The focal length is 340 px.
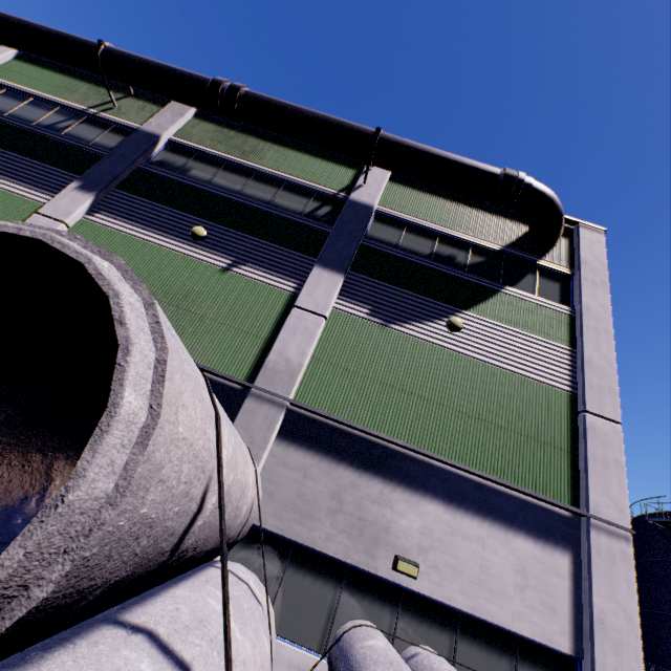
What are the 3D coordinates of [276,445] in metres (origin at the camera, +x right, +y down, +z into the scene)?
(-1.33, 2.46, 7.52)

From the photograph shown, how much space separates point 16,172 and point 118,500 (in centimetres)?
1437

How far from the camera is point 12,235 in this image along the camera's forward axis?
5.65 feet

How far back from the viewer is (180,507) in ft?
6.46

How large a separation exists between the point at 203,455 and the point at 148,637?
1.13m

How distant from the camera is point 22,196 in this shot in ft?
33.4

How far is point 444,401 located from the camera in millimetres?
8484

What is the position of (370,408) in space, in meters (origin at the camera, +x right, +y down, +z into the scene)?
(0.86, 1.78, 8.18)

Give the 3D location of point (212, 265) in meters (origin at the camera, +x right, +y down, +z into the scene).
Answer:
(-3.57, -2.02, 9.71)

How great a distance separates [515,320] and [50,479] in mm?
10717

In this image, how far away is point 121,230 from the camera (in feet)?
32.7

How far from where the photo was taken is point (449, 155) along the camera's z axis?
1066 centimetres

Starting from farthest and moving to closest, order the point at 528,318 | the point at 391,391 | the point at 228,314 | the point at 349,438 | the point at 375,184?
the point at 375,184
the point at 528,318
the point at 228,314
the point at 391,391
the point at 349,438

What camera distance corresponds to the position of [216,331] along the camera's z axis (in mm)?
8711

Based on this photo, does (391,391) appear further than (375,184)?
No

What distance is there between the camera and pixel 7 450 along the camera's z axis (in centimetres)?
293

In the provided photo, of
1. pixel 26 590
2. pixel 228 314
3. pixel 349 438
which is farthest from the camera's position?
pixel 228 314

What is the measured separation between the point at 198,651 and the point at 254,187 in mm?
12081

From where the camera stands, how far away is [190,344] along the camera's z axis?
846 centimetres

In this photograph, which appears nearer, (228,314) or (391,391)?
(391,391)

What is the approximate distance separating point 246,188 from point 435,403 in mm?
9371

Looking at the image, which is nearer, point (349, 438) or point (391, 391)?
point (349, 438)

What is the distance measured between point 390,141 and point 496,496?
1054 cm
